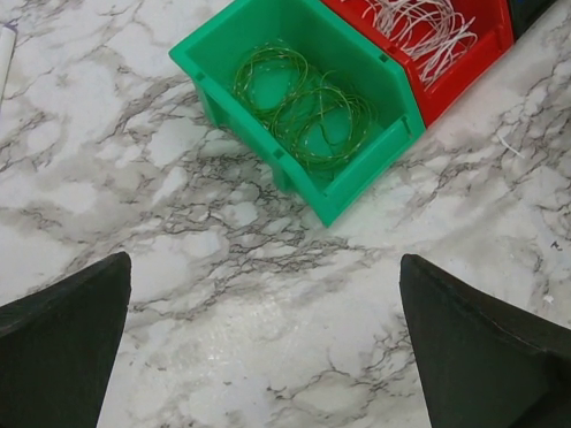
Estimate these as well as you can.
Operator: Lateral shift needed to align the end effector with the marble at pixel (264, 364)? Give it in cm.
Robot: Left: 1.0cm
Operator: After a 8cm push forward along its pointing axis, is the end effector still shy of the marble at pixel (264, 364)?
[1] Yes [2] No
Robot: [2]
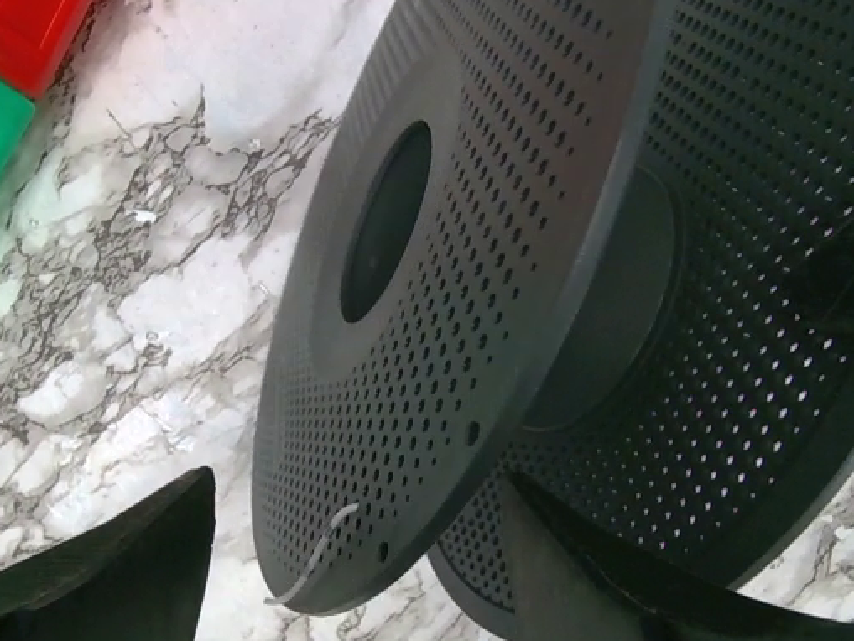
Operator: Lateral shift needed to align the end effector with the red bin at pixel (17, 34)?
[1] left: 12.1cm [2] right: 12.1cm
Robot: [1]
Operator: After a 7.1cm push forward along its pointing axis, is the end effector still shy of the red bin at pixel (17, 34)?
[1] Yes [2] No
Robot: [1]
